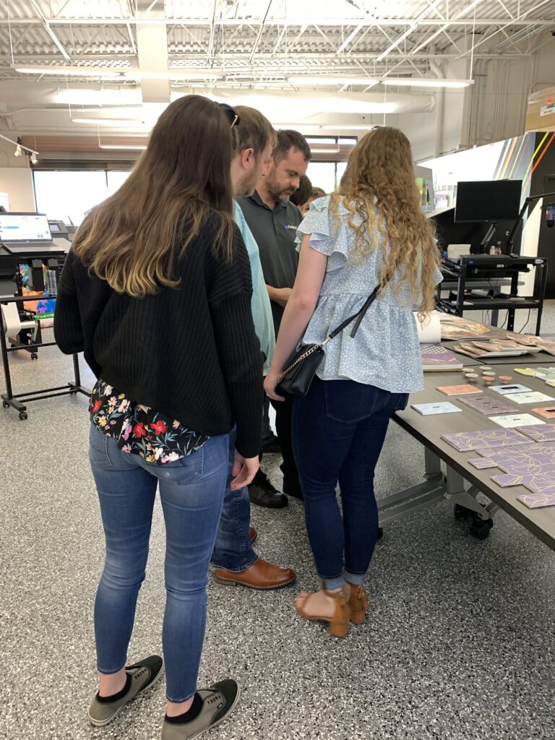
Does the camera see the brown leather dress shoe at x=257, y=576 from a shorter distance than the black sneaker at x=136, y=686? (Y/N)
N
How far off is the black crossbody purse from whoever took this picture? Round it.
7ft
From where this photo was taken, how far away is point x=243, y=555? Round it.
9ft
